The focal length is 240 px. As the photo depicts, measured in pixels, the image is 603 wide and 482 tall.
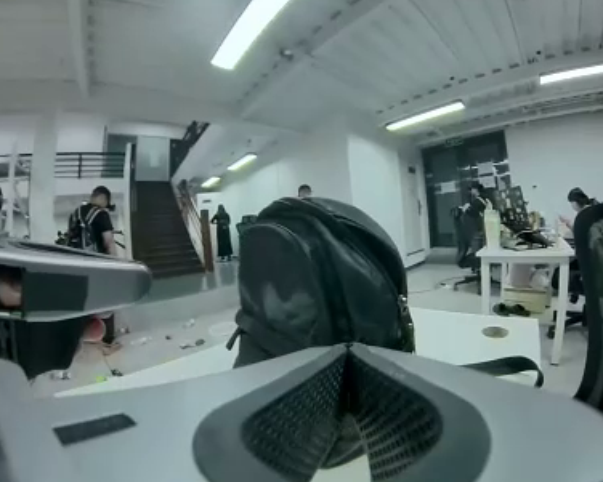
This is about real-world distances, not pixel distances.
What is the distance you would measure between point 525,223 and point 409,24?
2.074 meters

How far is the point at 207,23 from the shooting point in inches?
65.87

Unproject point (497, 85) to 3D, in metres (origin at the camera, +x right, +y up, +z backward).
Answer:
(2.428, 2.021, -2.100)

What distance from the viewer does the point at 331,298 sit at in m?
0.230

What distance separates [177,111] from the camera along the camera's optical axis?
285.4cm

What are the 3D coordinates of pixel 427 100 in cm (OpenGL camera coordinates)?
(178.6, 210.4, -291.1)

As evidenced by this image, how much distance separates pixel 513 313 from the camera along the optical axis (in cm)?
175.7

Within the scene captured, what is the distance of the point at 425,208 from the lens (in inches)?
175.85

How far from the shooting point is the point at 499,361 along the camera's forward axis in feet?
0.886

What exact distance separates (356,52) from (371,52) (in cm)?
16.0

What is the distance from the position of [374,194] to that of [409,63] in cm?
198.0

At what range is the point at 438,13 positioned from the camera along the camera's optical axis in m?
1.420

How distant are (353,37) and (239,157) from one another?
3.648 meters

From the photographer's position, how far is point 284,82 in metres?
2.439

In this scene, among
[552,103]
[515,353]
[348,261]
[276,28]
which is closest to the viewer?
[348,261]

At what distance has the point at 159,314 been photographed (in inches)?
112.71

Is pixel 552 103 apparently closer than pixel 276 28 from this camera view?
No

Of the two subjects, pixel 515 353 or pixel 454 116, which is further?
pixel 454 116

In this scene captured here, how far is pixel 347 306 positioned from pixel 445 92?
12.515 feet

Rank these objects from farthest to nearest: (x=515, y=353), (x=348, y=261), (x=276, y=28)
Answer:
(x=276, y=28) > (x=515, y=353) > (x=348, y=261)

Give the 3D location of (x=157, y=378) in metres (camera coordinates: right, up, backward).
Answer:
(-0.286, -0.264, -0.419)

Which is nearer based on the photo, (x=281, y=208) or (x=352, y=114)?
(x=281, y=208)

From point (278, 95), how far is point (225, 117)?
2.657 ft
